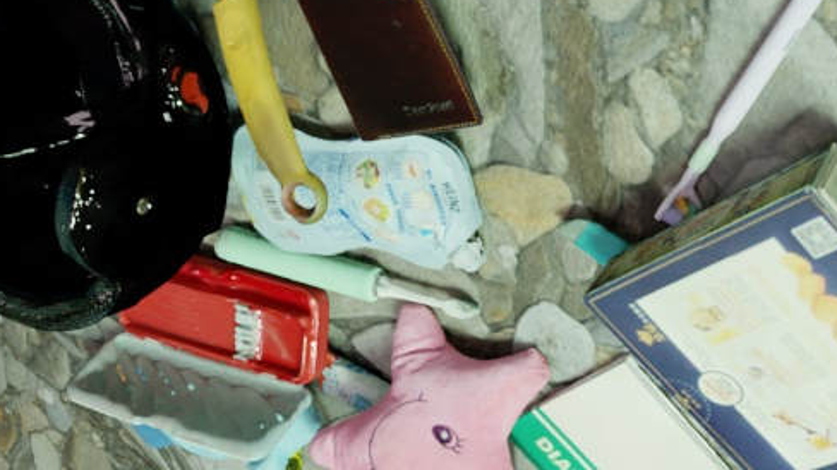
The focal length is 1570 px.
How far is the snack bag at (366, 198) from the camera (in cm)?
106.0
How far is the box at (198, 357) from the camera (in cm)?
121.5
